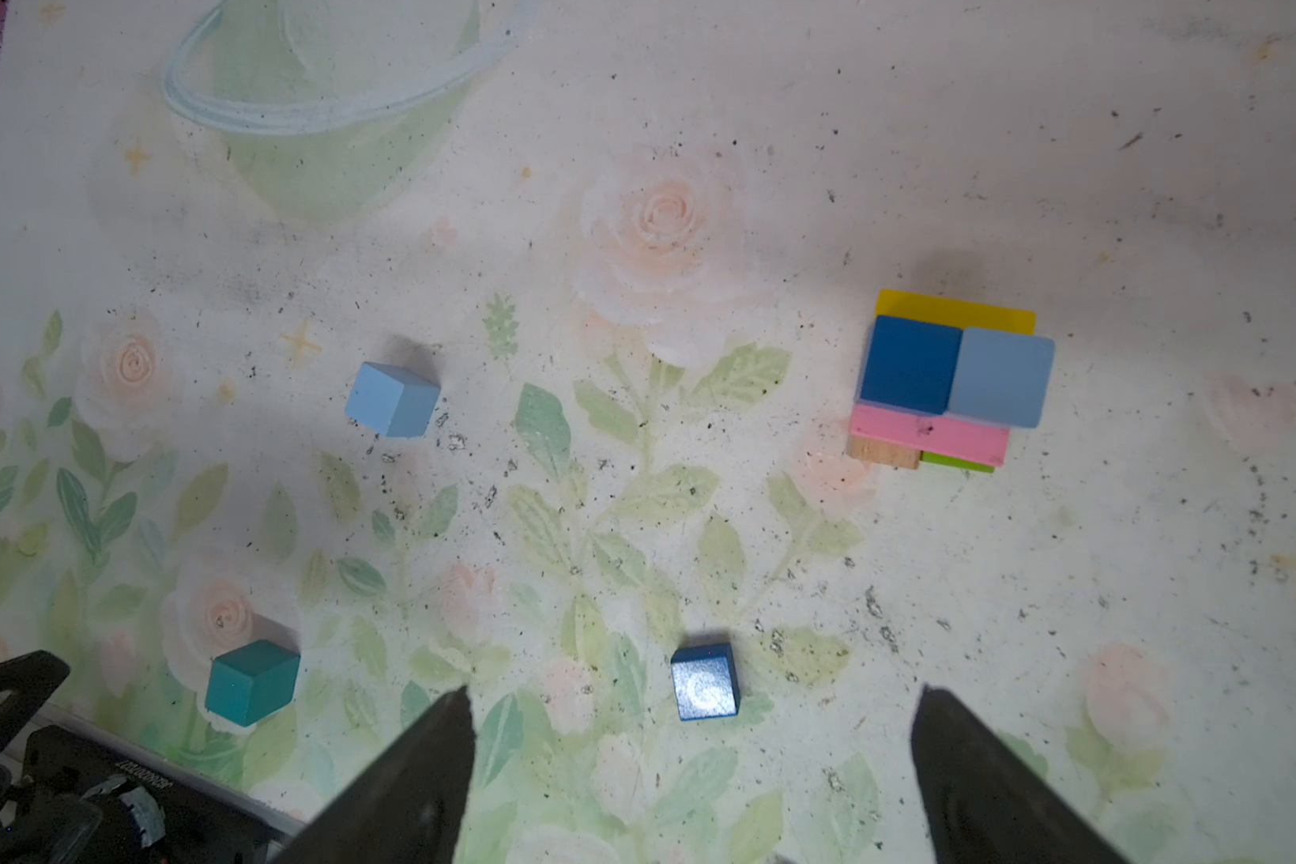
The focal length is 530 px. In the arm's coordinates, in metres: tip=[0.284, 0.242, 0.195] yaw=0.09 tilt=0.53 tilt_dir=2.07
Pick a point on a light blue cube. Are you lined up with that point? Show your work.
Light blue cube: pixel (395, 398)
Going straight down, the gripper lands at: (771, 525)
Offset right in the picture ~ -0.198 m
Offset up in the picture ~ 0.063 m
Picture right, in the arm's axes = (cos(yaw), sin(yaw)) = (cos(0.09), sin(0.09)) = (0.996, 0.090)
Picture up, in the arm's axes = (-sin(yaw), cos(yaw)) = (-0.090, 0.996)
Move = offset right * picture right + offset up * picture up = -0.198 * (0.996, 0.090) + 0.063 * (-0.090, 0.996) = (-0.203, 0.045) m
New position = tip + move = (0.284, 0.242) + (-0.203, 0.045) = (0.081, 0.287) m
Distance to move = sqrt((-0.203)**2 + 0.045**2) = 0.208 m
Lined up (within 0.02 m)? 0.208 >= 0.02, so no
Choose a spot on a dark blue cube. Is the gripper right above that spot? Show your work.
Dark blue cube: pixel (911, 352)
Going straight down, the gripper lands at: (771, 525)
Offset right in the picture ~ 0.056 m
Offset up in the picture ~ 0.073 m
Picture right, in the arm's axes = (cos(yaw), sin(yaw)) = (cos(0.09), sin(0.09)) = (0.996, 0.090)
Picture up, in the arm's axes = (-sin(yaw), cos(yaw)) = (-0.090, 0.996)
Move = offset right * picture right + offset up * picture up = 0.056 * (0.996, 0.090) + 0.073 * (-0.090, 0.996) = (0.049, 0.078) m
New position = tip + move = (0.284, 0.242) + (0.049, 0.078) = (0.333, 0.320) m
Distance to move = sqrt(0.049**2 + 0.078**2) = 0.092 m
Lined up (within 0.02 m)? 0.092 >= 0.02, so no
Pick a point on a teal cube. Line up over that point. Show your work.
Teal cube: pixel (253, 677)
Going straight down, the gripper lands at: (771, 525)
Offset right in the picture ~ -0.294 m
Offset up in the picture ~ -0.086 m
Picture right, in the arm's axes = (cos(yaw), sin(yaw)) = (cos(0.09), sin(0.09)) = (0.996, 0.090)
Picture up, in the arm's axes = (-sin(yaw), cos(yaw)) = (-0.090, 0.996)
Move = offset right * picture right + offset up * picture up = -0.294 * (0.996, 0.090) + (-0.086) * (-0.090, 0.996) = (-0.285, -0.112) m
New position = tip + move = (0.284, 0.242) + (-0.285, -0.112) = (-0.001, 0.130) m
Distance to move = sqrt((-0.285)**2 + (-0.112)**2) = 0.306 m
Lined up before the move (within 0.02 m)? 0.306 >= 0.02, so no
